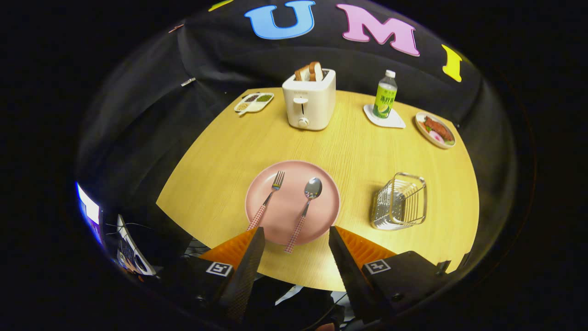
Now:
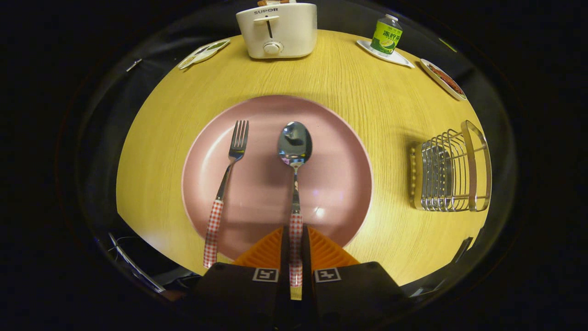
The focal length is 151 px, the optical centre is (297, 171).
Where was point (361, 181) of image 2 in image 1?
[336, 207]
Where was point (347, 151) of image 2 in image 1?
[332, 193]
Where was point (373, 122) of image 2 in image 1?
[353, 178]
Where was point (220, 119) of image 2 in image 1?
[269, 169]
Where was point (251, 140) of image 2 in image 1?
[285, 182]
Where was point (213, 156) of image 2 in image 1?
[262, 186]
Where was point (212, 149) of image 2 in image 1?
[262, 182]
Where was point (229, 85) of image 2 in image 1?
[274, 145]
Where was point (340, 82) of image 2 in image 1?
[339, 151]
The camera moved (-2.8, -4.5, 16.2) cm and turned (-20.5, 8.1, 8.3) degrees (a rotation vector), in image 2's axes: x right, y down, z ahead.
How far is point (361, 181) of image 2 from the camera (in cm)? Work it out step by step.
Same point in image 1: (336, 207)
Lens distortion: too large to triangulate
Depth ≈ 14.6 cm
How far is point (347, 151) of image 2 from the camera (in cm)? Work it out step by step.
Same point in image 1: (332, 193)
Lens distortion: small
Corrected for the turn = (332, 193) rotated by (20.5, -8.1, -8.3) degrees = (309, 135)
Disparity in x = 309 - 347 = -38 px
Pixels from centre = 309 - 297 = 12 px
Depth = (focal length * move right - pixels from centre * move ahead) / disparity = (151 * (-2.8) - 12 * 16.2) / (-38) = (-422.8 - 194.4) / (-38) = -617.2 / (-38) = 16.2 cm
